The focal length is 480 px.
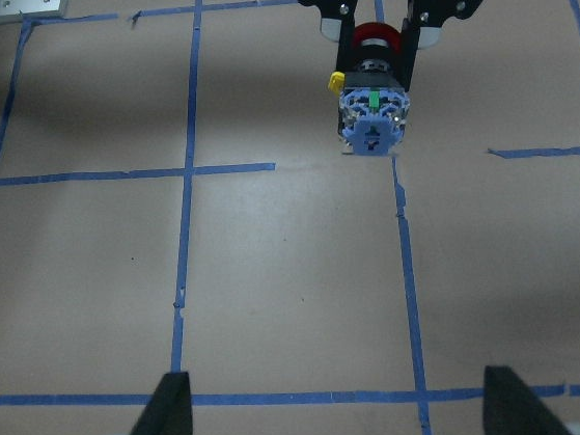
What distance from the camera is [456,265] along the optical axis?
0.497 m

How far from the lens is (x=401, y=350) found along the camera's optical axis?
18.71 inches

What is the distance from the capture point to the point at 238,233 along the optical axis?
53.6 centimetres

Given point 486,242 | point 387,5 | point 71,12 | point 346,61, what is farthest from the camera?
point 71,12

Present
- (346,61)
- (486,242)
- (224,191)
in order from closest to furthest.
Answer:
(346,61)
(486,242)
(224,191)

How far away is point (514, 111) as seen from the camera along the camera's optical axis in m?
0.549

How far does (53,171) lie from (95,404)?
10.94 inches

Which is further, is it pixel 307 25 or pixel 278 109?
pixel 307 25

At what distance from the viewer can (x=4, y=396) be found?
0.504 metres

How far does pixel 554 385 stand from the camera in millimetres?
449

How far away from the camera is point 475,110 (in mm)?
555

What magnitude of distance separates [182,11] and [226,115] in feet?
0.596

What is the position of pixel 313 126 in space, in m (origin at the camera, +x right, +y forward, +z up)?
(0.028, 0.572, 0.109)

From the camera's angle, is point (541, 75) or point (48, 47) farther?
point (48, 47)

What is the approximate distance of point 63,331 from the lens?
52.0 centimetres

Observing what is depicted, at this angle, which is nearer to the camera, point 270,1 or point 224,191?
point 224,191

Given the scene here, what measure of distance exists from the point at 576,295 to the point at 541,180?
12.6cm

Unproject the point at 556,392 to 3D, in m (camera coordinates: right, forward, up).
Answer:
(0.248, 0.447, -0.164)

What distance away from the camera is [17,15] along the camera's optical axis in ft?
2.199

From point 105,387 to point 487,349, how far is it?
38.2 centimetres

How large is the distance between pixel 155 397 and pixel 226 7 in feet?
2.019

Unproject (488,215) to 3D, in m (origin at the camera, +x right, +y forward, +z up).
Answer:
(0.211, 0.511, 0.002)

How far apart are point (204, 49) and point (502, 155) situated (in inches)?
15.39
